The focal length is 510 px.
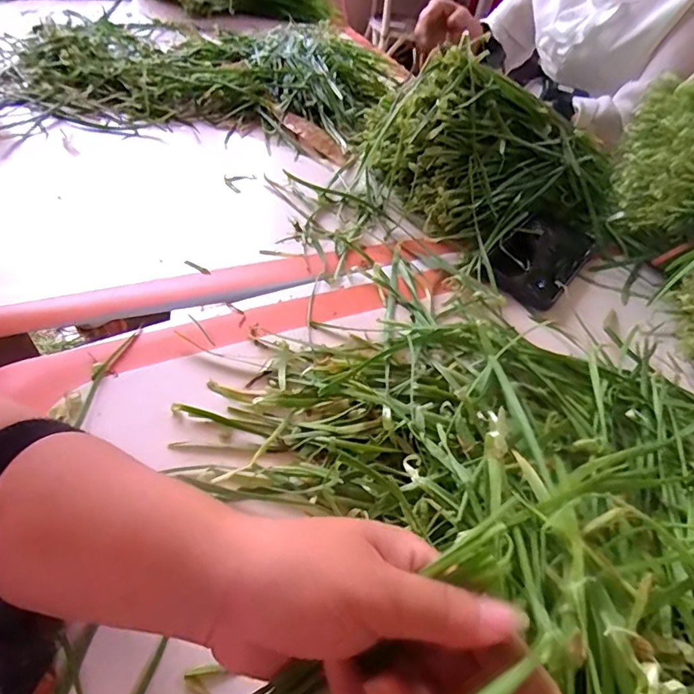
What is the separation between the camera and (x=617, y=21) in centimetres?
79.6

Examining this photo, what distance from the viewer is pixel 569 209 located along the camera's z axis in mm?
625

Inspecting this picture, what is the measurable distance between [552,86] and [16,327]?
0.867 metres

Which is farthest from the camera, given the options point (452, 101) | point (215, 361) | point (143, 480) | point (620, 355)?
point (452, 101)

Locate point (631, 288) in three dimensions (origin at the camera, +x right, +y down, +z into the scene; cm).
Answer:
(30.2, -6.3, 56.6)

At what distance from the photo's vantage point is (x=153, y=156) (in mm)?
651

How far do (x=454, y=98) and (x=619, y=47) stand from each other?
1.402ft

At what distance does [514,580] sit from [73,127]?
2.334 ft

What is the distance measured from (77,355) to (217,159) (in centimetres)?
36.7

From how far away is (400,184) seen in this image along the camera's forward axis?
623 millimetres

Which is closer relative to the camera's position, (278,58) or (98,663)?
(98,663)

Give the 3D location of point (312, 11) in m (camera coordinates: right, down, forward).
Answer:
(-0.078, -0.760, 1.128)

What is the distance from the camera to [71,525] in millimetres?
217

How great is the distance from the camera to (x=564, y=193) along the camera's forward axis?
0.621m

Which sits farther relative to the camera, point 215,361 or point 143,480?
point 215,361

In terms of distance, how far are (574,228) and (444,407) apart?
0.363 m

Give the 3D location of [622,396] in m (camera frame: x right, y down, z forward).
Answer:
(0.218, 0.039, 0.424)

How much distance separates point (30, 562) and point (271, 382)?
7.87 inches

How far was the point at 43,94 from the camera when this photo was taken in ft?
2.322

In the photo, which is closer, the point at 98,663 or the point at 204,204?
the point at 98,663

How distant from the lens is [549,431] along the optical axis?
36.3 centimetres

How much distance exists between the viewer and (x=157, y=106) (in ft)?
2.259

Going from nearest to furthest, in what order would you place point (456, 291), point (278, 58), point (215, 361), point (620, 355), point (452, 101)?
1. point (215, 361)
2. point (620, 355)
3. point (456, 291)
4. point (452, 101)
5. point (278, 58)
